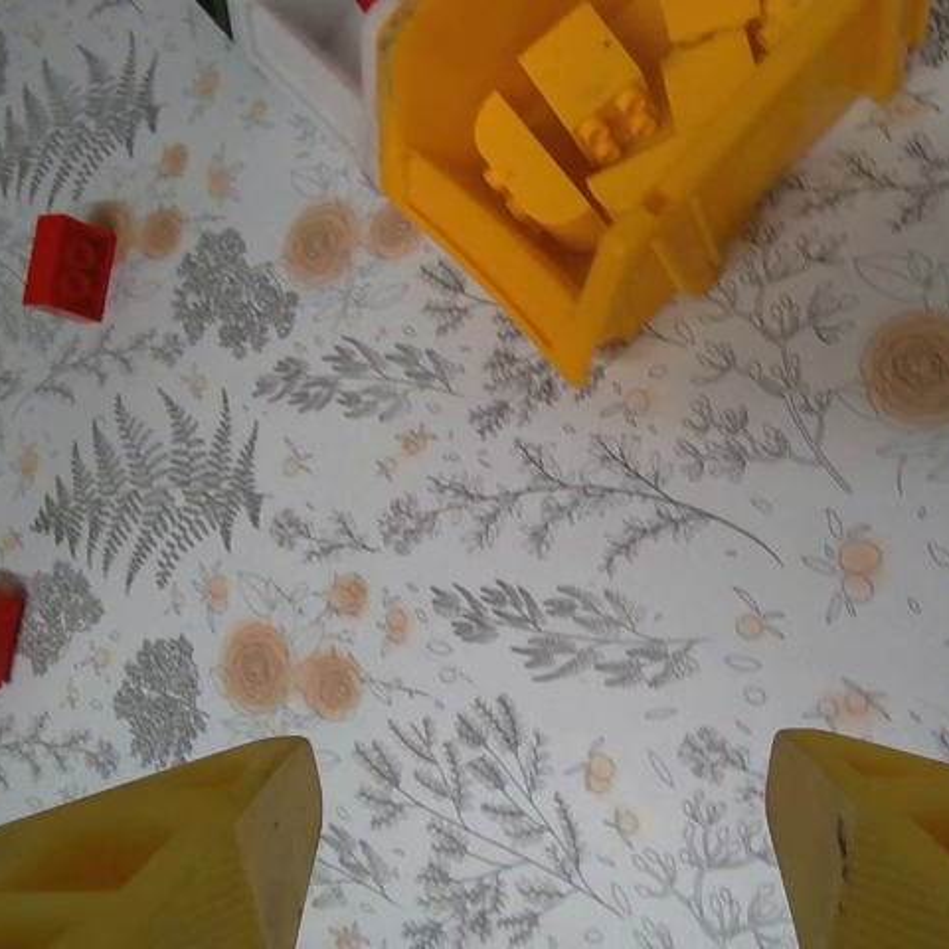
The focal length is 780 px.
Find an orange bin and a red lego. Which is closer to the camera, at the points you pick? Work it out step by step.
Orange bin: at (451, 54), depth ≈ 26.8 cm
Red lego: at (74, 256), depth ≈ 39.2 cm
Compare the depths: 26.8 < 39.2
Closer to the camera: orange bin
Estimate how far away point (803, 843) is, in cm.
8.3
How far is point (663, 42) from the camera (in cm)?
29.5
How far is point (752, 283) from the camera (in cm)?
27.6
